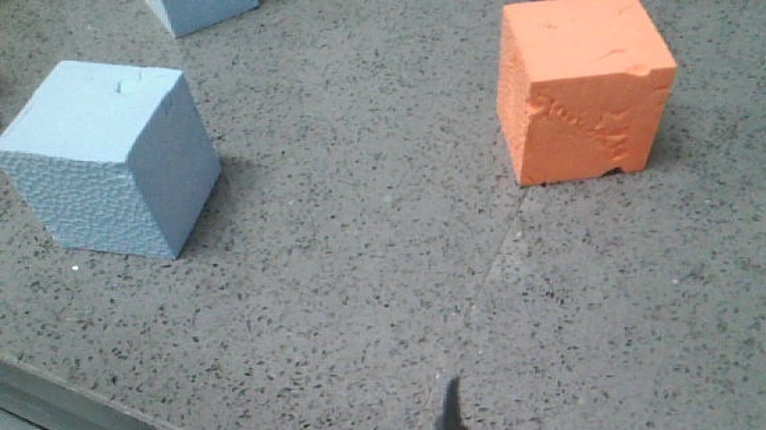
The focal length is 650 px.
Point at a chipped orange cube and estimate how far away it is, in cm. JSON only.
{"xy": [587, 65], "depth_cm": 27.5}
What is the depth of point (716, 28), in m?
0.387
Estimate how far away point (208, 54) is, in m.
0.397
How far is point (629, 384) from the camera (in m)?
0.253
